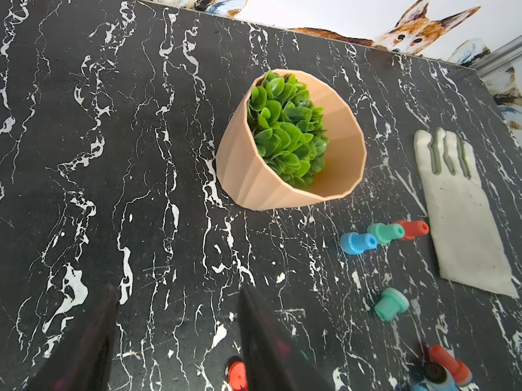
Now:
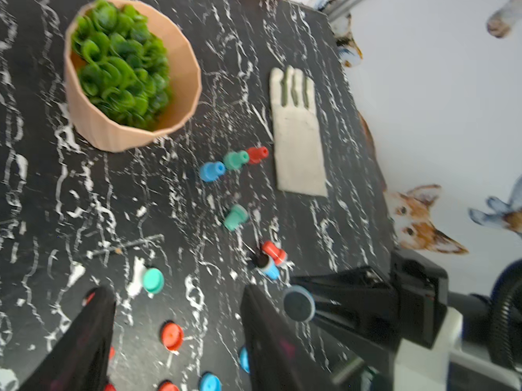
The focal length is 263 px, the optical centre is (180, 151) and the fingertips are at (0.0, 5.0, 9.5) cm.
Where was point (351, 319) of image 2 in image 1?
out of view
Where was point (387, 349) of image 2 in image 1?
out of view
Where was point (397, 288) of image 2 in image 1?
out of view
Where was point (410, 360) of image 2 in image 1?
out of view
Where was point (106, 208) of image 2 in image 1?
[246, 269]
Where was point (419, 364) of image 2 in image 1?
out of view
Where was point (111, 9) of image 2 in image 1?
[280, 79]
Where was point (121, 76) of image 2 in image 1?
[290, 140]
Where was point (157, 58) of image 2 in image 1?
[318, 123]
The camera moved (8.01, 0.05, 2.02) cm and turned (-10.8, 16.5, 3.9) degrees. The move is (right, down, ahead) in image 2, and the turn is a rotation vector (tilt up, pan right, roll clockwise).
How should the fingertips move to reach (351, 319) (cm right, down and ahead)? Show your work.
In image 1: out of view, so can't triangulate
Depth ≈ 23.2 cm
Right of the camera ≈ 15.1 cm
Down from the camera ≈ 14.0 cm
From the fingertips = (right, down, depth) − fingertips = (15.1, 14.0, 23.2) − (0.0, 5.0, 9.5) = (15.1, 9.0, 13.7) cm
Would closing now pinch that exact spot? no
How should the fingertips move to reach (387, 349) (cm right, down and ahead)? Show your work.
In image 1: out of view, so can't triangulate
Depth ≈ 19.4 cm
Right of the camera ≈ 15.3 cm
Down from the camera ≈ 13.8 cm
From the fingertips = (right, down, depth) − fingertips = (15.3, 13.8, 19.4) − (0.0, 5.0, 9.5) = (15.3, 8.8, 9.9) cm
Would closing now pinch that exact spot? no
